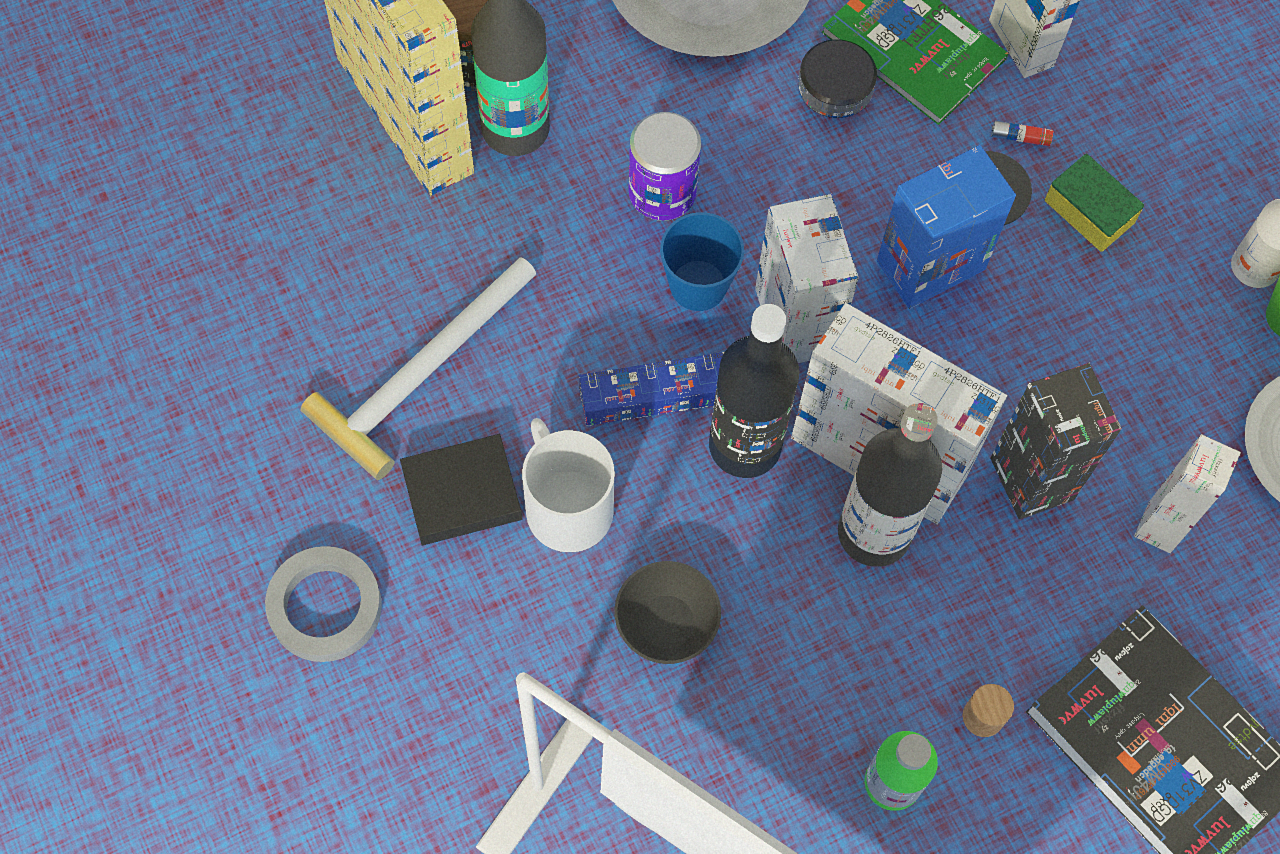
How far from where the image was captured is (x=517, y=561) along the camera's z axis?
76.95 inches

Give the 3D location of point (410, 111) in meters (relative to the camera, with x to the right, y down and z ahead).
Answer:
(-0.233, -0.320, 1.970)

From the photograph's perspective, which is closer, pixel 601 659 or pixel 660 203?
pixel 601 659

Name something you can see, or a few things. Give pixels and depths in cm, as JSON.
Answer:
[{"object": "hammer", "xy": [411, 375], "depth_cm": 200.2}, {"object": "book", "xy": [920, 50], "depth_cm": 217.6}]

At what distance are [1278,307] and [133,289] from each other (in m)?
1.21

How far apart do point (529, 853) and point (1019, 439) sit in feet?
2.04

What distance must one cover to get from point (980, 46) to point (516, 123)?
21.12 inches

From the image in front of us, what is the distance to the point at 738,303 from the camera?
206.8 cm

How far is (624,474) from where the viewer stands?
199.2 centimetres

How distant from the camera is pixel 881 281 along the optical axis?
208.2 cm

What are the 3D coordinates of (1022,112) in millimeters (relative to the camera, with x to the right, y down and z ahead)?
(427, -351, 2165)

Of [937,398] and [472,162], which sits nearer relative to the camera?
[937,398]

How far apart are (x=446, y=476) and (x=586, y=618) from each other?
0.20 meters

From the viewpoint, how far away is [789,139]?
2.15m

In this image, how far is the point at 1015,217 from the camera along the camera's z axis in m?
2.11

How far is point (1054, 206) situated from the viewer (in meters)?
2.11

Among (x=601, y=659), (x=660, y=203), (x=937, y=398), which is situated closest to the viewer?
(x=937, y=398)

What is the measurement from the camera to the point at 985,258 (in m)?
2.06
